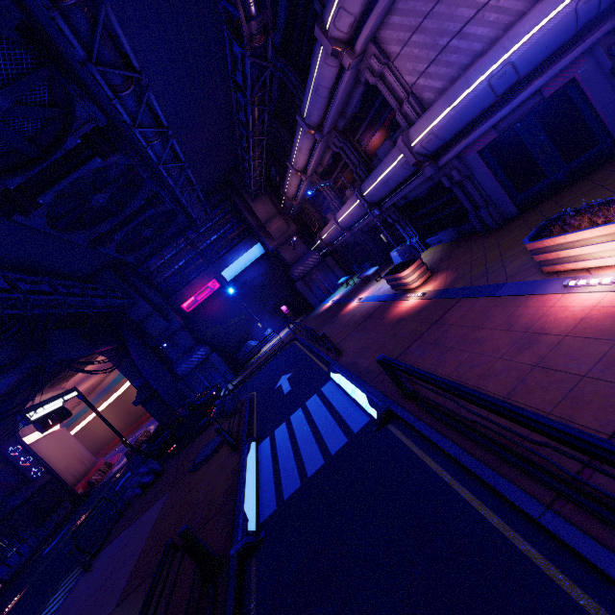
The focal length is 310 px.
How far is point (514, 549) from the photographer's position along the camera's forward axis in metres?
3.17

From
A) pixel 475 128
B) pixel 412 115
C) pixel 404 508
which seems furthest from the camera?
pixel 412 115

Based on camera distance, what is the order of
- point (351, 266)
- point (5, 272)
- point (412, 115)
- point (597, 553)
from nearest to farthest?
point (597, 553)
point (412, 115)
point (5, 272)
point (351, 266)

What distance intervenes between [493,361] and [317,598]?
4.53 metres

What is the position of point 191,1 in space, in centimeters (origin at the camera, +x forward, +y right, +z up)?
(1043, -393, 1038)

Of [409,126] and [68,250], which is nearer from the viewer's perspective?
[409,126]

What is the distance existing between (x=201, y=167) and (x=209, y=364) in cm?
1487

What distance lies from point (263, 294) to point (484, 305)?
24056 millimetres

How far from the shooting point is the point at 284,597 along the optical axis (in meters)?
4.62

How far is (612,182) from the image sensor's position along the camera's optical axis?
25.9 ft

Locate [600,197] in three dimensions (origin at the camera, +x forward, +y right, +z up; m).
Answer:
(7.68, 7.31, 2.75)

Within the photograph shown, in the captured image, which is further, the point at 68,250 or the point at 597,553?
the point at 68,250

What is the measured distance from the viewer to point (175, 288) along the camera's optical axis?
27719 millimetres

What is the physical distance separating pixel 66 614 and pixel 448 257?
57.0 ft

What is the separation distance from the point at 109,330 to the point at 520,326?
28.5 metres

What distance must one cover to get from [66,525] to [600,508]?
1354 inches

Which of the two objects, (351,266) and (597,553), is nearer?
(597,553)

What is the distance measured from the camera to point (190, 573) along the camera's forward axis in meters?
6.50

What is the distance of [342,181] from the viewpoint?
18.8 metres

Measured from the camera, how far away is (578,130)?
925cm

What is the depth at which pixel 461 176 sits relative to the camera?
35.6 ft

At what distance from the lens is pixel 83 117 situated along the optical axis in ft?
32.0

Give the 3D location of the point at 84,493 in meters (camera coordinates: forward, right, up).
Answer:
(30.53, -22.18, -18.46)
